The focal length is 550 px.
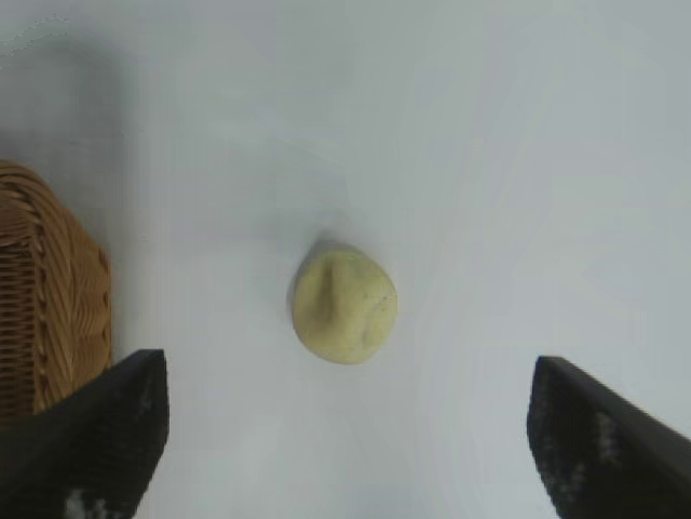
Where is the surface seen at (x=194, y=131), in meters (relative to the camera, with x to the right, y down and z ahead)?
(-0.092, -0.070, 0.334)

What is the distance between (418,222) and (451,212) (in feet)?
0.065

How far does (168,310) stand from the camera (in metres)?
0.328

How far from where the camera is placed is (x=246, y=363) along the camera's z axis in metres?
0.323

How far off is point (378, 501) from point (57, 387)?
0.179 meters

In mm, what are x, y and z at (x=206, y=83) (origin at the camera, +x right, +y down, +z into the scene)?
(-86, -98, 335)

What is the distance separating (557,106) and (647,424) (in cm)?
26.2

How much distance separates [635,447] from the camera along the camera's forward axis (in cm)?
8.4

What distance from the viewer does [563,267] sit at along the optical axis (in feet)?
1.022

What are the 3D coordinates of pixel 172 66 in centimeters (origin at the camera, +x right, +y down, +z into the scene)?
(-10.7, -10.9, 33.7)

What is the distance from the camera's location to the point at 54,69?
0.341 m

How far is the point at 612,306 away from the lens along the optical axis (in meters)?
0.308

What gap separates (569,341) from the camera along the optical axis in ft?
1.014

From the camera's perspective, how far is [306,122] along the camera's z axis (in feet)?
1.079

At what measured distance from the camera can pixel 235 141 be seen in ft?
1.087

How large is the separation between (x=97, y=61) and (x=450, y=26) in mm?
214

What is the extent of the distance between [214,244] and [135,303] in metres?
0.058

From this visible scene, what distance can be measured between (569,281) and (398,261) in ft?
0.313
